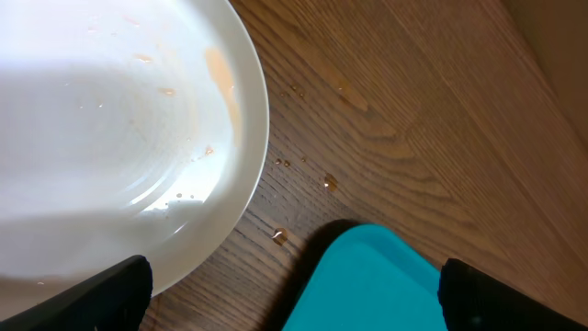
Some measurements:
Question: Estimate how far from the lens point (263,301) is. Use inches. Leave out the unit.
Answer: 7.6

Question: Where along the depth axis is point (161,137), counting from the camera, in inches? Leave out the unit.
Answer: 6.5

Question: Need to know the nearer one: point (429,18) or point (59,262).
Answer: point (59,262)

